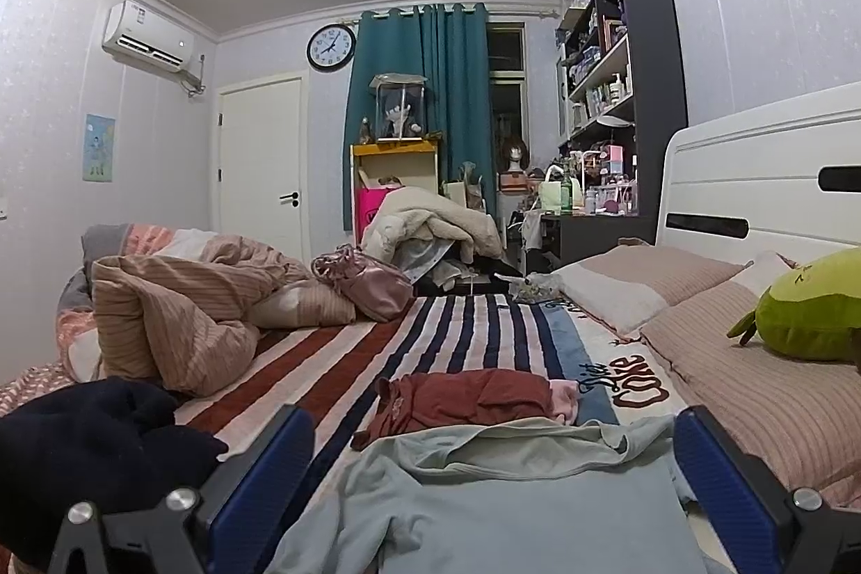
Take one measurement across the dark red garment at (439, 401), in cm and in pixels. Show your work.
Actual size: about 25.7 cm
Endpoints: (376, 413), (548, 383)
Size in pixels = sqrt((548 - 376)^2 + (413 - 383)^2) = 175 px
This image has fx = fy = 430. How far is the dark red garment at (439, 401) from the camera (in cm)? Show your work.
Depth = focal length * actual size / size in pixels = 430 * 25.7 / 175 = 63.1 cm
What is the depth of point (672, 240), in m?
1.517
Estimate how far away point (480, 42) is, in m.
2.895
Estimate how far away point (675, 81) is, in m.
1.580
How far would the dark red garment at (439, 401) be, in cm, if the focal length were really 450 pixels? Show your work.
Depth = focal length * actual size / size in pixels = 450 * 25.7 / 175 = 66.1 cm
